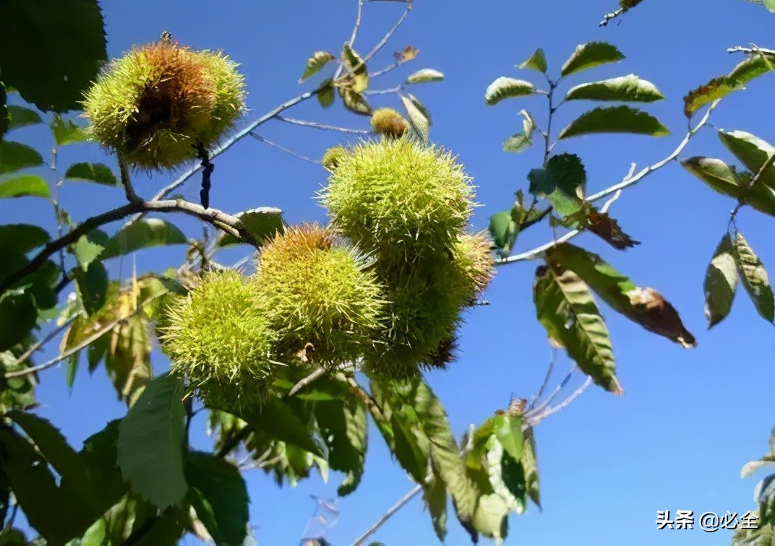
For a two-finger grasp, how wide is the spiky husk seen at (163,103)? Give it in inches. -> Roughly 3.4 inches.
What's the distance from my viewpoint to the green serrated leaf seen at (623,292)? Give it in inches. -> Roughly 18.4 inches.
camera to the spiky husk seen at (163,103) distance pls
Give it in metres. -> Roughly 0.505 metres.
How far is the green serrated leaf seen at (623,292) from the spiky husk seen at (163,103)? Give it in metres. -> Roughly 0.264 metres.
